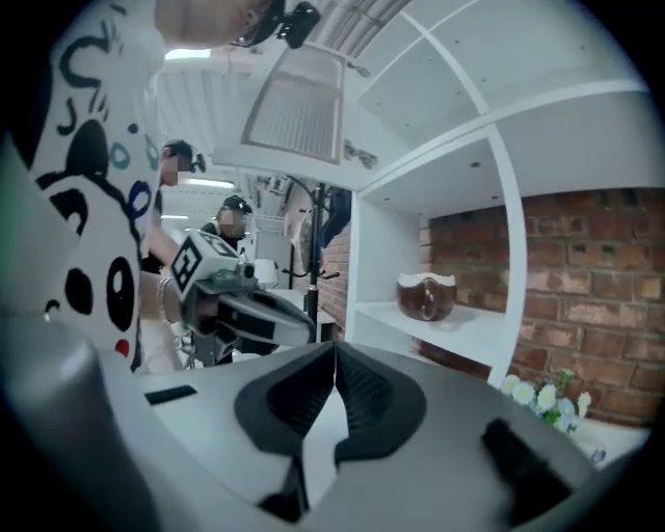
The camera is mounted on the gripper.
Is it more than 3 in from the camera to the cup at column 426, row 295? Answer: Yes
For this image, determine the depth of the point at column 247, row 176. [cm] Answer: Roughly 272.0 cm
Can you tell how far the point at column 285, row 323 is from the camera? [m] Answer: Roughly 0.150 m
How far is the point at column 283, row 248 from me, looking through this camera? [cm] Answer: Roughly 225.2 cm
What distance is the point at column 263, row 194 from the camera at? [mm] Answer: Roughly 3070 mm
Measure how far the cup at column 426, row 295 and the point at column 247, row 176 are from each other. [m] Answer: Roughly 3.702 m
